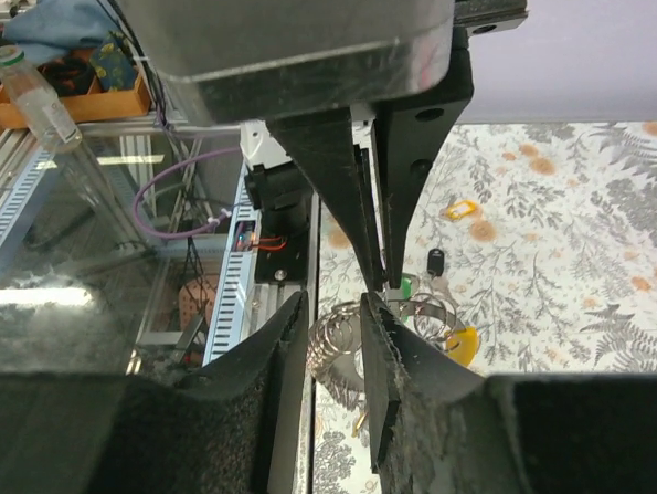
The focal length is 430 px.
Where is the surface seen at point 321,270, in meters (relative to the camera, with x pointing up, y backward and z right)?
(-0.031, -0.587, -0.009)

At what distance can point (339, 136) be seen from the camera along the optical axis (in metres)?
0.12

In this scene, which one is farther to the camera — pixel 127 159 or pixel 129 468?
pixel 127 159

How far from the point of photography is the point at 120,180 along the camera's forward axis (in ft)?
2.34

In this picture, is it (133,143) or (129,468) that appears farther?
(133,143)

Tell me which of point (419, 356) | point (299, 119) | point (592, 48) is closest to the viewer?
point (419, 356)

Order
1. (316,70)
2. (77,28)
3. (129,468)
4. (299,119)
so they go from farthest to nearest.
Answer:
(77,28) → (299,119) → (316,70) → (129,468)

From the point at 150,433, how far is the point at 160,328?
0.56 metres

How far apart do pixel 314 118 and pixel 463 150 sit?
66.4cm

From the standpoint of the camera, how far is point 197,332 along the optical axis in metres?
0.54

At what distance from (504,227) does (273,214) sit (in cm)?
32.9

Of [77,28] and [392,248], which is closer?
[392,248]

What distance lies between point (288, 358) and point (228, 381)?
0.02 metres

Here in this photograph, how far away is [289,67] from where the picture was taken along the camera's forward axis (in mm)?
61

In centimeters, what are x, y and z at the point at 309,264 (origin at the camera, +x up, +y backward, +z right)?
(-2.4, -59.1, -2.5)

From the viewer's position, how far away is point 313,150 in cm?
12.6

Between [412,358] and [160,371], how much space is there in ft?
1.60

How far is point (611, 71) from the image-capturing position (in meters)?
0.75

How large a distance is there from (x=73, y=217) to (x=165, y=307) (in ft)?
0.80

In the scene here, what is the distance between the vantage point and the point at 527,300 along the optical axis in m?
0.55

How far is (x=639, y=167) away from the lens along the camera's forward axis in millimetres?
679

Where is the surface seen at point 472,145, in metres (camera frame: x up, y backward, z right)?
(0.173, -0.727, 0.244)

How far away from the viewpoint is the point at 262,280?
57.5cm
